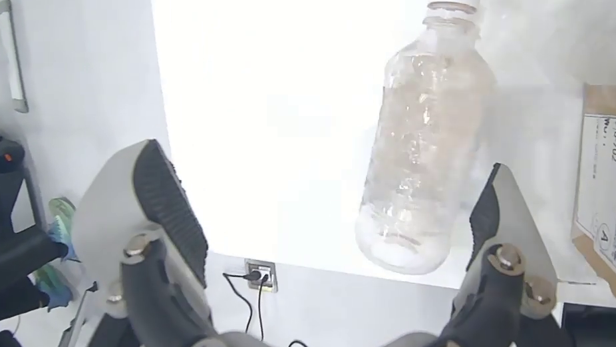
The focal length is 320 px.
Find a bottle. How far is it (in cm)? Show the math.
Position in the image: (437, 85)
Edge pixels: (380, 113), (478, 141)
Size in the image = √((478 - 380)² + (141 - 113)²) = 102 px
True size ≈ 5.9 cm
Distance from the camera = focal length × true size / size in the image = 320 × 5.9 / 102 = 18.5 cm
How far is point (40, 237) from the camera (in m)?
1.216
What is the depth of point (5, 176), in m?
1.301
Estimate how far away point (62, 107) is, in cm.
123.7
